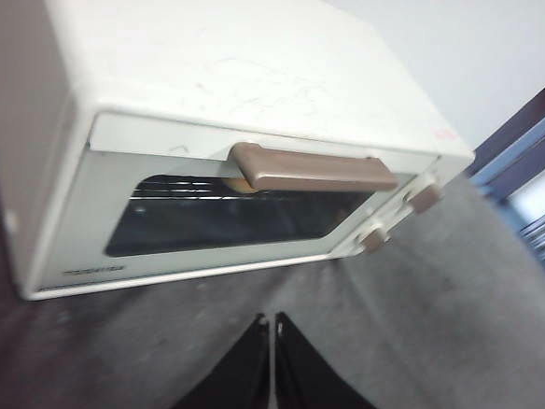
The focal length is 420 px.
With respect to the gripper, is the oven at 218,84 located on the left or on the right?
Left
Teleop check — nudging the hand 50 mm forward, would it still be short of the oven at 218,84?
Yes
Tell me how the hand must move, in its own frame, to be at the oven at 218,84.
Left 29 mm; up 62 mm; forward 125 mm
